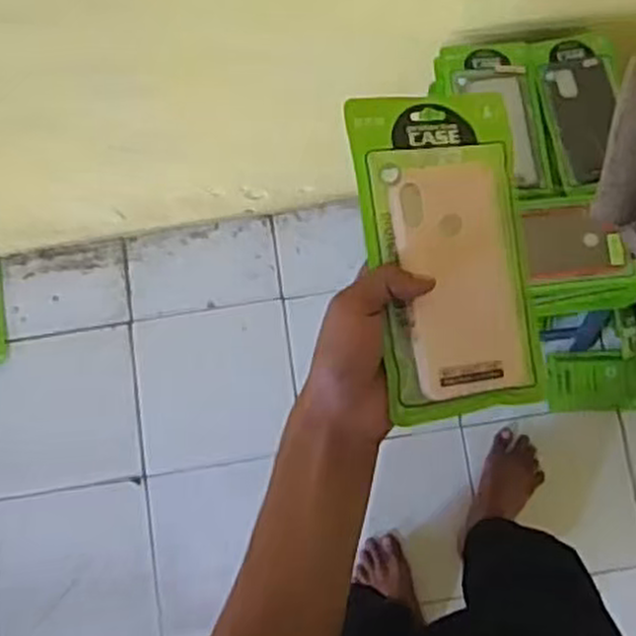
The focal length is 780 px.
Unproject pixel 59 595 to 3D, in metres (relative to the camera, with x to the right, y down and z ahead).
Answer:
(-0.487, 0.527, 1.565)

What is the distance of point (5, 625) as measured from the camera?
1576 mm

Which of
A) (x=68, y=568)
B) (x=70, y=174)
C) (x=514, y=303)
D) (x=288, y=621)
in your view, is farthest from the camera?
(x=68, y=568)

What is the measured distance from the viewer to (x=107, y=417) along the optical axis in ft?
5.20

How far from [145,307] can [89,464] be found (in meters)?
0.33

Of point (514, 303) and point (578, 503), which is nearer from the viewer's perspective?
point (514, 303)

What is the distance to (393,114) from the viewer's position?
20.02 inches

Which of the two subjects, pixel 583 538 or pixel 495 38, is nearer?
pixel 495 38

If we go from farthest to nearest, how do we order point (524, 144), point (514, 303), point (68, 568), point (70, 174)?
point (68, 568)
point (70, 174)
point (524, 144)
point (514, 303)

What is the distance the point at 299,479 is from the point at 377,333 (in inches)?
4.01

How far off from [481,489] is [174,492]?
0.60 m

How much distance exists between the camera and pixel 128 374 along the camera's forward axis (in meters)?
1.59

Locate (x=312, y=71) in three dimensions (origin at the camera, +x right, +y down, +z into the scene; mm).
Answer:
(-8, -373, 1173)

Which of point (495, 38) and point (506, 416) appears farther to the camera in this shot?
point (506, 416)

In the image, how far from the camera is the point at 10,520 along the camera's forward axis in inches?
62.77

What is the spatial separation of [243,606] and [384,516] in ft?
3.59

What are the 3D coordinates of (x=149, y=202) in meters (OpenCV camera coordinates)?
(-0.315, -0.219, 1.506)

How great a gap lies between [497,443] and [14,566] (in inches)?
37.77

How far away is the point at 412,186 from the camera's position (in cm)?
49.9

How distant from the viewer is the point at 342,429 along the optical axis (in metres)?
0.49

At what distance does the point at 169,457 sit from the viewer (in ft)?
5.19

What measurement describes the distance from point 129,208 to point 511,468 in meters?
0.88

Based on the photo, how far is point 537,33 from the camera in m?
1.01
